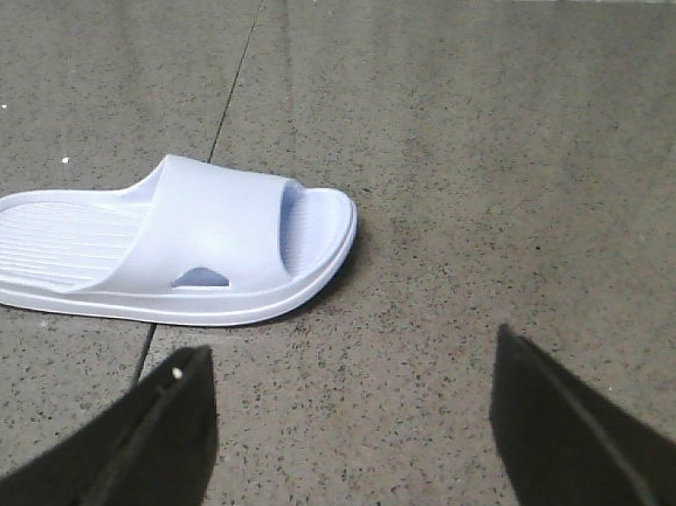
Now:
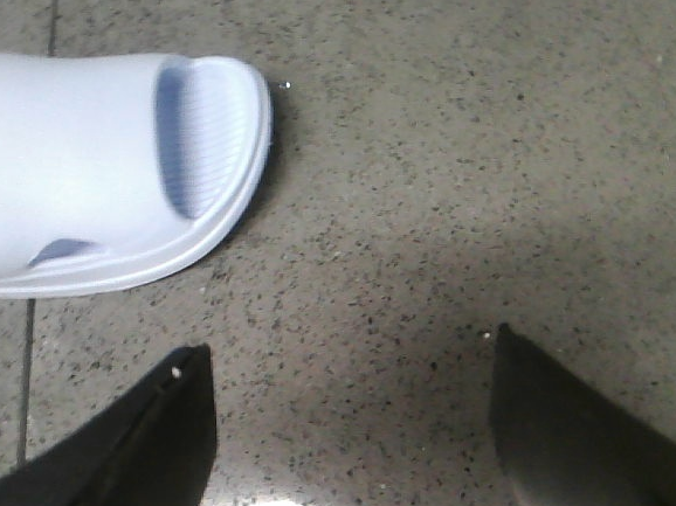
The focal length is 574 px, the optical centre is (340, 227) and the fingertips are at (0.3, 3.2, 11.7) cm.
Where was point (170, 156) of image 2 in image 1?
[283, 236]
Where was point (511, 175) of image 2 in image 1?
[533, 295]
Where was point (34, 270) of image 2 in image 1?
[173, 290]
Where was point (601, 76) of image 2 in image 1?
[599, 242]
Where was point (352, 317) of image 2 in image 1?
[404, 372]
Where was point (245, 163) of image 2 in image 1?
[334, 248]
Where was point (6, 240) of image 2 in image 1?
[165, 259]
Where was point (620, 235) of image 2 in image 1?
[621, 345]
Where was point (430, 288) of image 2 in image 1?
[469, 361]
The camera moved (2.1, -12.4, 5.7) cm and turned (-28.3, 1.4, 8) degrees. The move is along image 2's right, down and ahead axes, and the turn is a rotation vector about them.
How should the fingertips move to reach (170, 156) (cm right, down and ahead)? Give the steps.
Match in image 1: (283, 236)
Lens distortion: small
Without the rotation = (283, 236) rotated by (28.3, -1.4, -8) degrees = (241, -59)
Shift in y = -59 - 156 = -215 px
Pixels from centre = -59 - 227 = -286 px
Depth = (focal length * move down - pixels from centre * move ahead) / shift = (574 * (-12.4) - (-286) * 5.7) / (-215) = (-7117.6 - (-1630.2)) / (-215) = -5487.4 / (-215) = 25.5 cm
Right of the camera = (x - centre x) * depth / focal length = (170 - 340) * 25.5 / 574 = -7.6 cm
Down from the camera = (y - centre y) * depth / focal length = (156 - 227) * 25.5 / 574 = -3.2 cm
Offset = (right, down, depth) - fingertips = (-7.6, -3.2, 25.5) - (0.3, 3.2, 11.7) = (-7.9, -6.4, 13.8) cm
If I closed now, would that point be between the fingertips? no
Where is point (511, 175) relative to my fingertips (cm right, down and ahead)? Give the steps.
Match in image 1: (533, 295)
Lens distortion: small
Without the rotation = (533, 295) rotated by (28.3, -1.4, -8) degrees = (519, -28)
Shift in y = -28 - 175 = -203 px
Pixels from centre = -28 - 227 = -255 px
Depth = (focal length * move down - pixels from centre * move ahead) / shift = (574 * (-12.4) - (-255) * 5.7) / (-203) = (-7117.6 - (-1453.5)) / (-203) = -5664.1 / (-203) = 27.9 cm
Right of the camera = (x - centre x) * depth / focal length = (511 - 340) * 27.9 / 574 = 8.3 cm
Down from the camera = (y - centre y) * depth / focal length = (175 - 227) * 27.9 / 574 = -2.5 cm
Offset = (right, down, depth) - fingertips = (8.3, -2.5, 27.9) - (0.3, 3.2, 11.7) = (8.0, -5.7, 16.2) cm
If I closed now, would that point be between the fingertips? no
